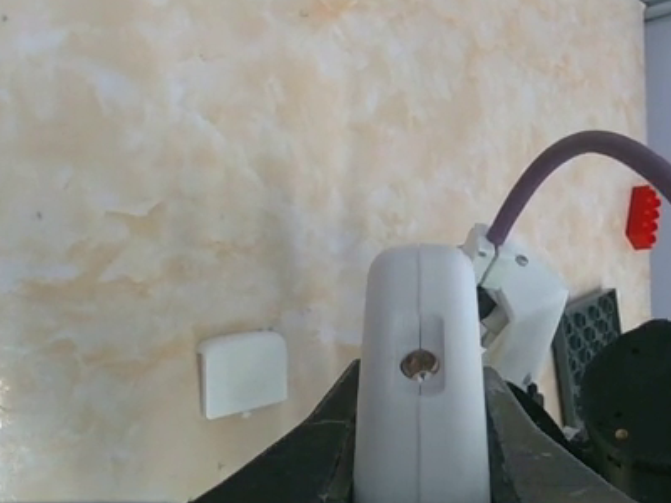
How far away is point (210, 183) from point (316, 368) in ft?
0.37

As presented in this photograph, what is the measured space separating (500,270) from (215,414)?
144 mm

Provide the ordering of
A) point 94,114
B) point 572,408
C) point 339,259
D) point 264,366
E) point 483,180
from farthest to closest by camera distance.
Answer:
point 572,408 → point 483,180 → point 339,259 → point 264,366 → point 94,114

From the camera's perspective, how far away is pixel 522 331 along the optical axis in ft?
0.94

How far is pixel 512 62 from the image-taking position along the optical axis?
0.58 metres

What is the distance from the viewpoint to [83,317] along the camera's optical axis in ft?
0.97

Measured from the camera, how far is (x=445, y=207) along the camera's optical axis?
1.611ft

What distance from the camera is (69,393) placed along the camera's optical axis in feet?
0.95

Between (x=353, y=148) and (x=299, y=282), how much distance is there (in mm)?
92

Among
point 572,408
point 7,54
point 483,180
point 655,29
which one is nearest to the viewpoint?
point 7,54

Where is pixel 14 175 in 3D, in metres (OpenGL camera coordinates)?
(-0.117, 0.027, -0.283)

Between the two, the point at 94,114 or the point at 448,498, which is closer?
the point at 448,498

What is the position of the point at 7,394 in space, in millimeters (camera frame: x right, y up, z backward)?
(-116, -52, -272)

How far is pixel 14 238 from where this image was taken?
0.920 feet

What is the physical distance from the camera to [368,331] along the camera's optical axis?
0.10 meters

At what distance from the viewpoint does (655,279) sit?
2.739 feet

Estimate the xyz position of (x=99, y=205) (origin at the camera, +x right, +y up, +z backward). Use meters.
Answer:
(-0.094, 0.018, -0.306)

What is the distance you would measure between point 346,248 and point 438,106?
14.5cm

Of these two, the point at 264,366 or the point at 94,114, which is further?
the point at 264,366

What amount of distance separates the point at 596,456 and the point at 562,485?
0.479ft

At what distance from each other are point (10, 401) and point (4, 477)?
2.7 centimetres

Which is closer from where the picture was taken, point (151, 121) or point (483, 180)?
point (151, 121)

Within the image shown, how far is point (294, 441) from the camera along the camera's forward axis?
0.10m
